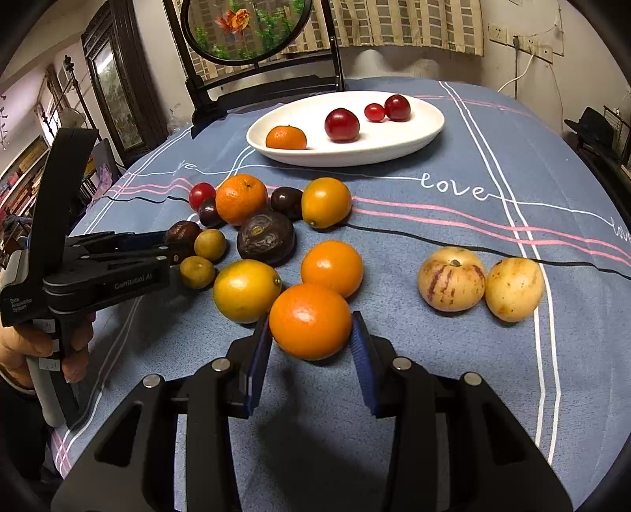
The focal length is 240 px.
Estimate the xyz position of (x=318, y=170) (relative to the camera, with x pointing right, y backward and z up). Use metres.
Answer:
(0.007, -0.240, 0.090)

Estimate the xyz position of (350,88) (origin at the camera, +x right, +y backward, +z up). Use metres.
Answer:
(0.083, -0.440, 0.374)

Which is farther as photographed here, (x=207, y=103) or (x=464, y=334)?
(x=207, y=103)

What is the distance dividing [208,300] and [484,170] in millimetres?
283

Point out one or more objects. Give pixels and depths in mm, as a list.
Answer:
- yellow-orange fruit (247, 290): 126 mm
- orange (310, 321): 98 mm

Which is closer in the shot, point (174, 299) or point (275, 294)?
point (275, 294)

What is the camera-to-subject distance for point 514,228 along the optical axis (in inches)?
5.68

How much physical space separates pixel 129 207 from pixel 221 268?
10.68 inches

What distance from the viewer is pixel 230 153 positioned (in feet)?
1.055

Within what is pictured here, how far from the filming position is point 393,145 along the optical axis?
0.186m

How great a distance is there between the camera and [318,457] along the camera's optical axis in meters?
0.086

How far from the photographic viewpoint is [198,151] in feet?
1.215

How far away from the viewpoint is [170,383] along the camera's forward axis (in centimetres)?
6.5

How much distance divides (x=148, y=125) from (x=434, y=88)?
1566 millimetres

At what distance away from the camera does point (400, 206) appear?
18.4 cm

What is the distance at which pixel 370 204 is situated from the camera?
19.2 centimetres

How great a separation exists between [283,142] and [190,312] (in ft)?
0.609

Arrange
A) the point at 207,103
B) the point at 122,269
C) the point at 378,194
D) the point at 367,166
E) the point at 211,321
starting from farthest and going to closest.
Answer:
the point at 207,103
the point at 367,166
the point at 378,194
the point at 211,321
the point at 122,269
